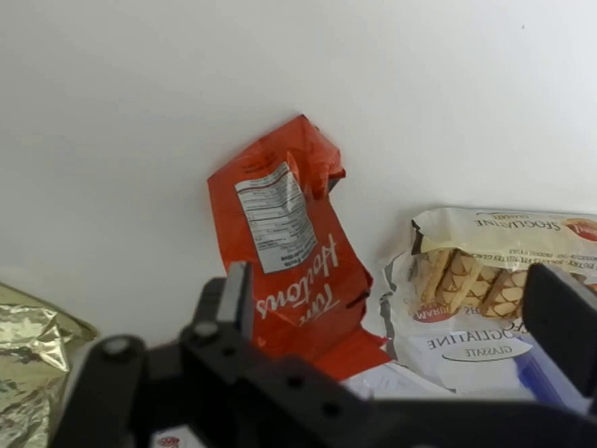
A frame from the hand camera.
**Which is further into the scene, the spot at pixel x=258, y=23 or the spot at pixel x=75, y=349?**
My answer is the spot at pixel x=75, y=349.

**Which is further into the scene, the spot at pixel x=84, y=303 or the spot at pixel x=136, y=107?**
My answer is the spot at pixel x=84, y=303.

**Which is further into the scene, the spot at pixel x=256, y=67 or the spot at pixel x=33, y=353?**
My answer is the spot at pixel x=33, y=353.

